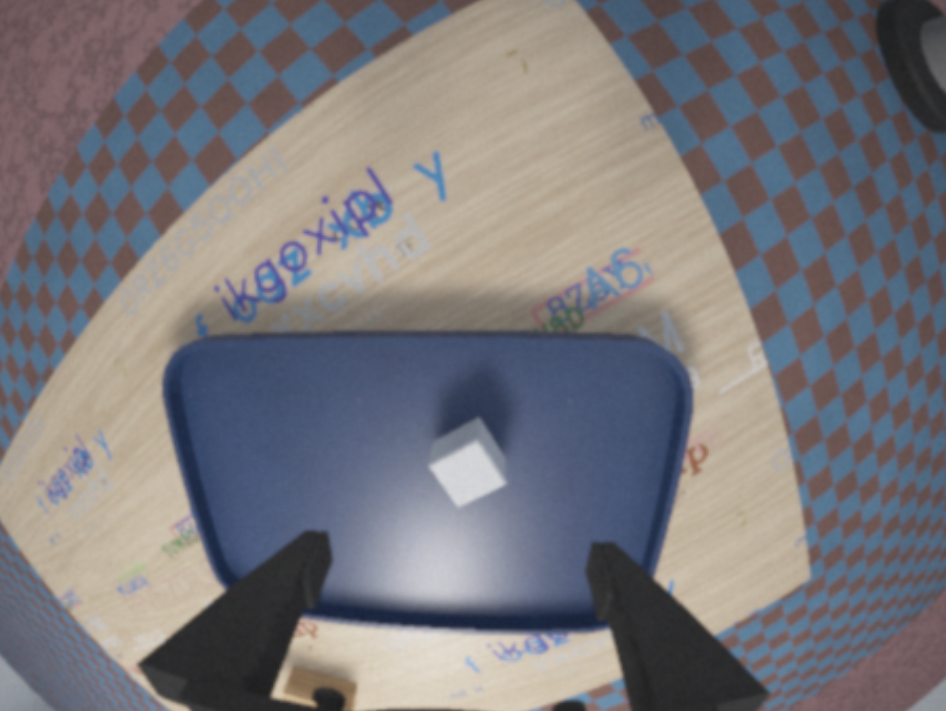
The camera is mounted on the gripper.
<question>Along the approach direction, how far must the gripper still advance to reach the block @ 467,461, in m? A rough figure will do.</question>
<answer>0.07 m</answer>
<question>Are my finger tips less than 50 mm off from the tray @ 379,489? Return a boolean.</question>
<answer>false</answer>
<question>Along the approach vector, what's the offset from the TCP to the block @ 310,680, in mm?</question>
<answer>84 mm</answer>
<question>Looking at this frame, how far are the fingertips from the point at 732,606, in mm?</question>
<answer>240 mm</answer>
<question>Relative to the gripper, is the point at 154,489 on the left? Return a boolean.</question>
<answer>true</answer>
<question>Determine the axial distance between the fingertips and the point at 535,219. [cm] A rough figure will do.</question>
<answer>10 cm</answer>
